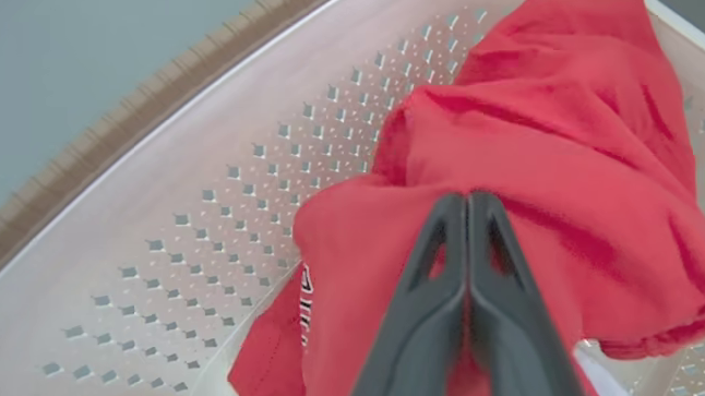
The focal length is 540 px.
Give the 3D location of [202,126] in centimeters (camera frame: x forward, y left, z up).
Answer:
(18.7, 4.9, 2.4)

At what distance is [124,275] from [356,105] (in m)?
0.106

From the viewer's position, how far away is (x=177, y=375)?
233 mm

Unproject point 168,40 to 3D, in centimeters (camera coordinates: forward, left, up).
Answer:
(32.6, 10.5, 9.1)

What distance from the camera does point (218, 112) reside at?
18.8 centimetres

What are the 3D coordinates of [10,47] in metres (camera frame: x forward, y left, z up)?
(0.327, 0.191, 0.085)

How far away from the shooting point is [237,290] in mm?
241

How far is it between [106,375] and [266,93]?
0.374 feet

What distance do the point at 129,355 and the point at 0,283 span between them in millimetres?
62

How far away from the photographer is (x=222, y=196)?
210mm

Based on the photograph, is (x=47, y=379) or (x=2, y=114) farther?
(x=2, y=114)

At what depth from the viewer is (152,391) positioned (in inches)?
8.75

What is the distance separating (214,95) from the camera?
7.17 inches

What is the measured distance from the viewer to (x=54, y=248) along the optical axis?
0.171 meters

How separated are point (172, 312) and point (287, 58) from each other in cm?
10.9

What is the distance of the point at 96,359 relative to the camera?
0.650 ft

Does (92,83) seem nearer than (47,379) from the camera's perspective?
No

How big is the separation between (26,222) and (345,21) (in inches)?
4.60

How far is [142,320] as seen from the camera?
211 mm

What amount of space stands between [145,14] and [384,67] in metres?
0.184
